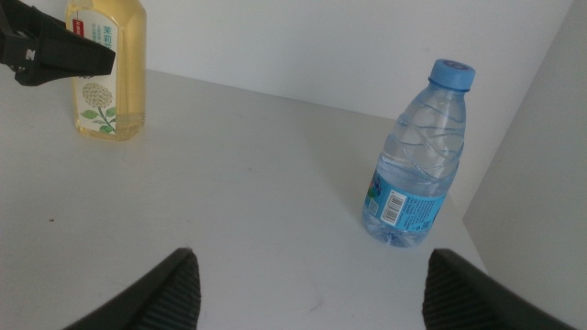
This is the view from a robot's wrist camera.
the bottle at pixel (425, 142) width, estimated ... 64 mm
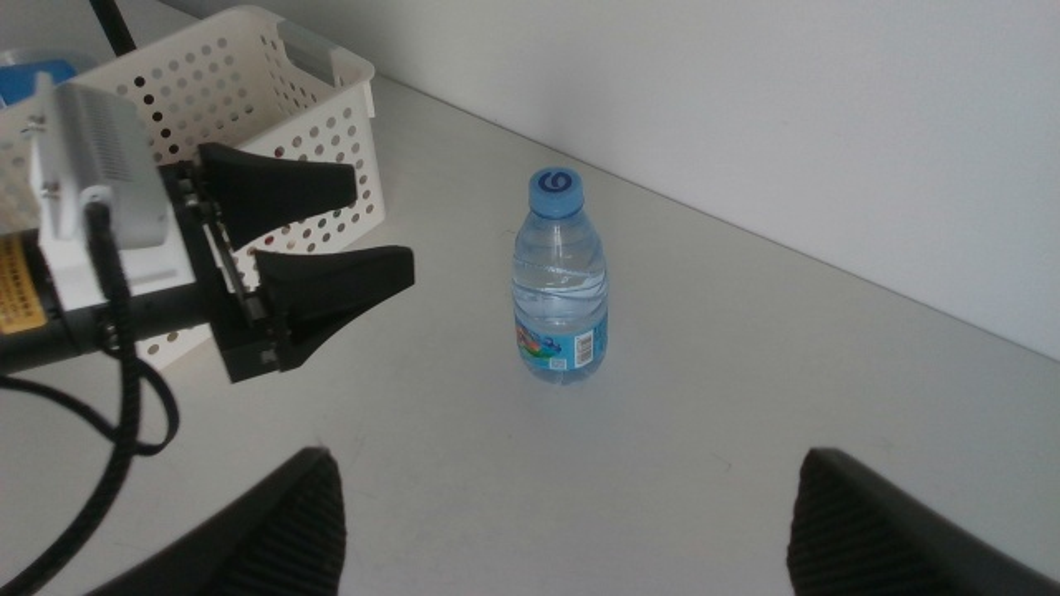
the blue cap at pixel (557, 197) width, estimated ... 30 mm
